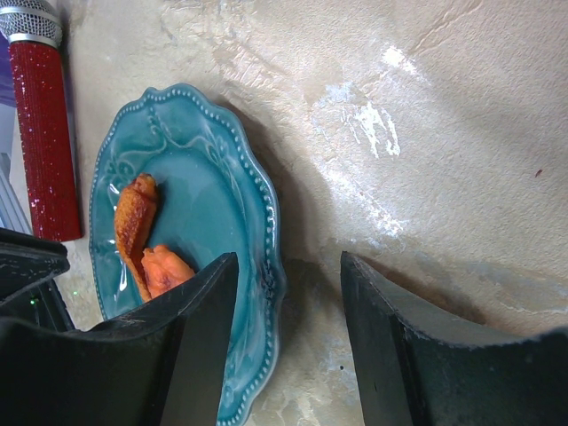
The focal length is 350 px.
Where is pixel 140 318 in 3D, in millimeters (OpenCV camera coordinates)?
(-35, 23, 80)

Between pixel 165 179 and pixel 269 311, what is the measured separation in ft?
0.380

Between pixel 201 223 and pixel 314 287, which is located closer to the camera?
pixel 314 287

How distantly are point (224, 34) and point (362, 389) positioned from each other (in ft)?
0.614

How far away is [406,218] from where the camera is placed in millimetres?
134

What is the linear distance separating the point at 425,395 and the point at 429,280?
0.076 metres

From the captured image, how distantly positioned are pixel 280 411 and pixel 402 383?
0.463 feet

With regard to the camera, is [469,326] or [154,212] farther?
[154,212]

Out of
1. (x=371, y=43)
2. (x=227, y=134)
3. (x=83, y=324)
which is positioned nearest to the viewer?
(x=371, y=43)

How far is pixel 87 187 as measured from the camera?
33.1 centimetres

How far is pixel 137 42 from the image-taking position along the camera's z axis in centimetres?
25.4

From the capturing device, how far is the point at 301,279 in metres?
0.171

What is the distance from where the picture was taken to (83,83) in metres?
0.320

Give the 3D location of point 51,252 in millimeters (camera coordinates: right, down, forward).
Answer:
(-163, 23, 234)

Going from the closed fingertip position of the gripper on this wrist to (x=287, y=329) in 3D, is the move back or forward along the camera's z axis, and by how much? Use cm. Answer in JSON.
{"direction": "forward", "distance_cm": 2.9}

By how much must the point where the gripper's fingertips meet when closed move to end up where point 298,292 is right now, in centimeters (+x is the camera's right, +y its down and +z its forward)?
(0.5, 1.8, 2.3)

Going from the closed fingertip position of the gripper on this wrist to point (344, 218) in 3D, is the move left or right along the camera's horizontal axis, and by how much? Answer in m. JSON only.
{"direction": "right", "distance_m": 0.025}

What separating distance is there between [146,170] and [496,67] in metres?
0.204

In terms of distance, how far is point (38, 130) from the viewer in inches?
12.48

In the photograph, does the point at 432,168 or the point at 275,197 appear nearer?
the point at 432,168

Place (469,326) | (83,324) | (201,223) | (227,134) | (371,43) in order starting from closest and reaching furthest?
(469,326) < (371,43) < (227,134) < (201,223) < (83,324)

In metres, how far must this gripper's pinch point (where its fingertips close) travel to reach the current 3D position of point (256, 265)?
0.017

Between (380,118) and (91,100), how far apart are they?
283 millimetres

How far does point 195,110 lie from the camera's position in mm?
177

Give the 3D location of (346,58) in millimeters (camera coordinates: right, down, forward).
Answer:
(23, -67, 146)

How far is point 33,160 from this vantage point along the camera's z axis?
1.044ft

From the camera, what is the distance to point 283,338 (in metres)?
0.181
